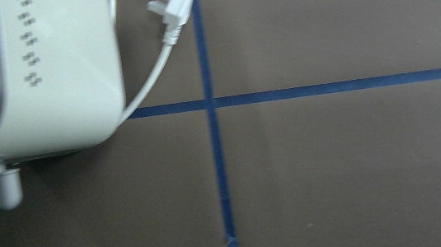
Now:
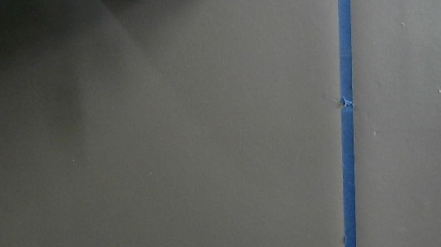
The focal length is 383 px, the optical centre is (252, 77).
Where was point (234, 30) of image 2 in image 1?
[131, 183]
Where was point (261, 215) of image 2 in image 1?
out of view
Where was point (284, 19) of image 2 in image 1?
[170, 172]
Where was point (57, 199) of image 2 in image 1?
out of view
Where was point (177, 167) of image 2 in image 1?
out of view
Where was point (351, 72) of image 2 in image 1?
[230, 213]
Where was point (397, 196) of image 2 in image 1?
out of view
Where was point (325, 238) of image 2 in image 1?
out of view
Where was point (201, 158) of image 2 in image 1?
out of view
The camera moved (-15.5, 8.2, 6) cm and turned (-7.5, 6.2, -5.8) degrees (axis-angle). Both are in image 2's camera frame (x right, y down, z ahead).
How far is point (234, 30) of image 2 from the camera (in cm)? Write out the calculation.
Match in image 1: (131, 183)
Lens distortion: small
Corrected for the turn = (131, 183) rotated by (7.5, -6.2, 5.8) degrees = (80, 119)
Parallax in x = 80 - 234 = -154 px
Pixels from centre = 80 - 252 = -172 px
Depth = (focal length · move right - pixels from centre · move ahead) / parallax = (383 · (-15.5) - (-172) · 6) / (-154) = (-5936.5 - (-1032)) / (-154) = -4904.5 / (-154) = 31.8 cm
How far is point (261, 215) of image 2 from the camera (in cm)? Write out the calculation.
Match in image 1: out of view, so can't triangulate
Depth ≈ 32.9 cm
